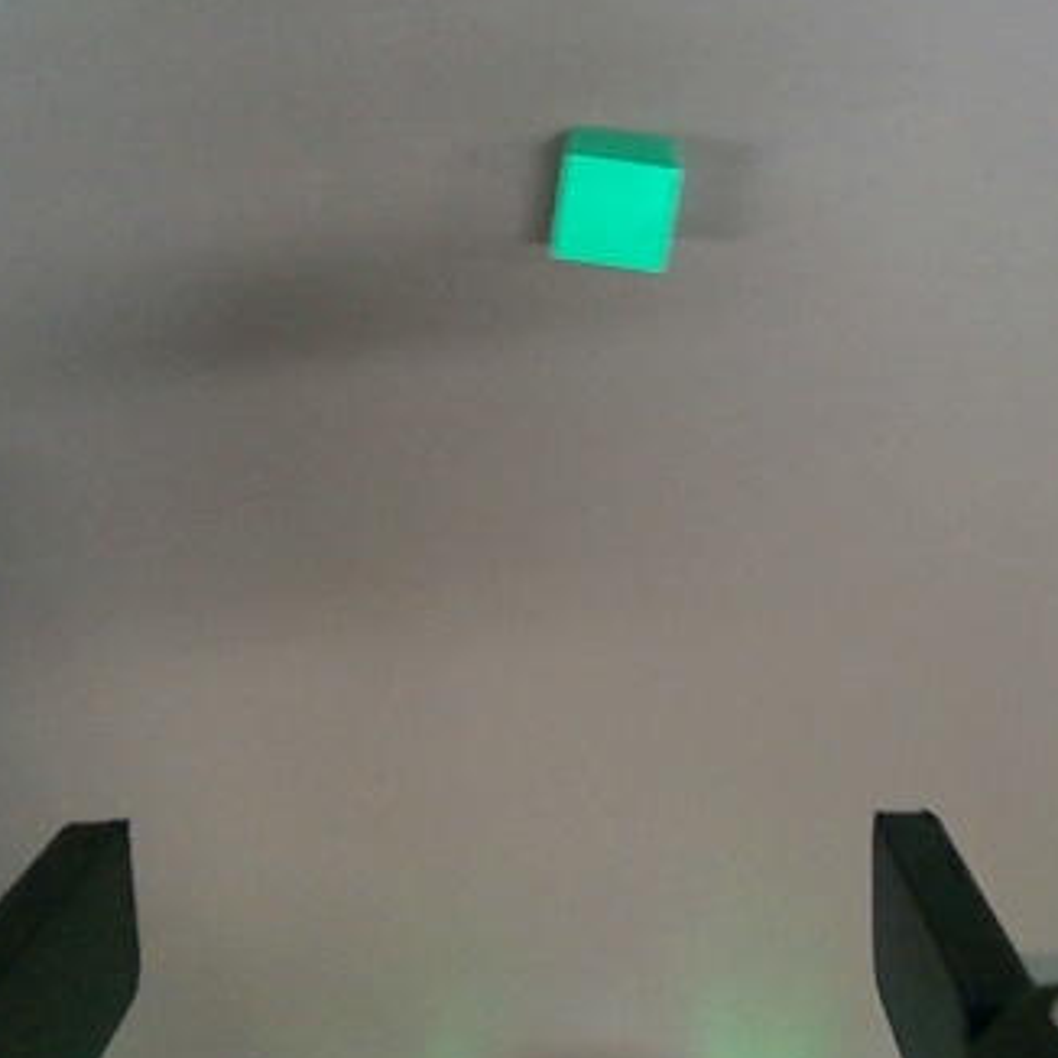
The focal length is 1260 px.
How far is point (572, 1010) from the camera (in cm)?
61.2
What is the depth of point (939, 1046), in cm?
12.1
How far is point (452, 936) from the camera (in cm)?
59.1
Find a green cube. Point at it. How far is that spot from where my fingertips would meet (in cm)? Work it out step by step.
Where the fingertips would meet: pixel (506, 838), depth ≈ 16.4 cm
Green cube: pixel (621, 180), depth ≈ 40.1 cm
Forward = object depth - fingertip depth = 40.1 - 16.4 = 23.7 cm
Right of the fingertips ≈ 2.1 cm
Down from the fingertips ≈ -12.4 cm
Straight-line distance = √(forward² + right² + down²) = √(23.7² + 2.1² + (-12.4)²) = 26.8 cm
